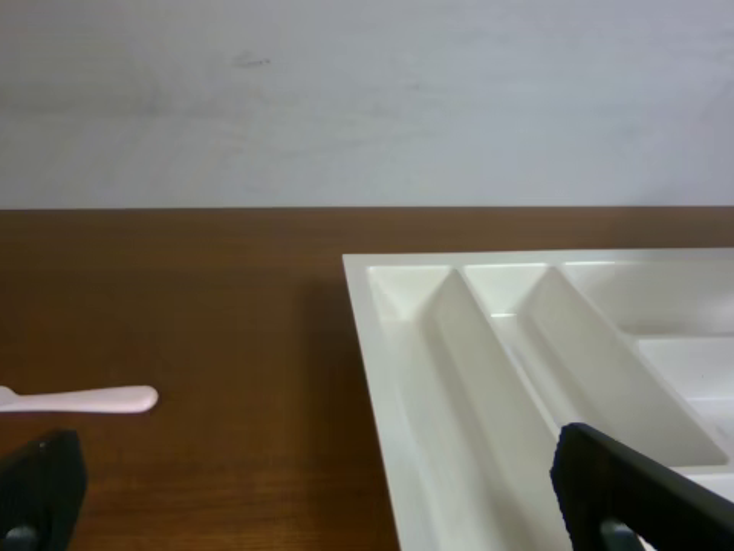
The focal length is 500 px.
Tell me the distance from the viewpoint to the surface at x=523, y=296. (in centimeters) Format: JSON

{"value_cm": 42.9}

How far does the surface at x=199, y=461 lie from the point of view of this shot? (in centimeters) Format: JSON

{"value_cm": 28.8}

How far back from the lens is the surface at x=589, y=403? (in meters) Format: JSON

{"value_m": 0.351}

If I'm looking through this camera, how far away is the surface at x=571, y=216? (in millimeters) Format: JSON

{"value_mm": 632}

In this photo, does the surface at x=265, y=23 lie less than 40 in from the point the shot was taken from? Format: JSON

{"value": true}

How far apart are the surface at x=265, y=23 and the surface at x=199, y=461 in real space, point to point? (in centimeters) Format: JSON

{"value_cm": 43.1}

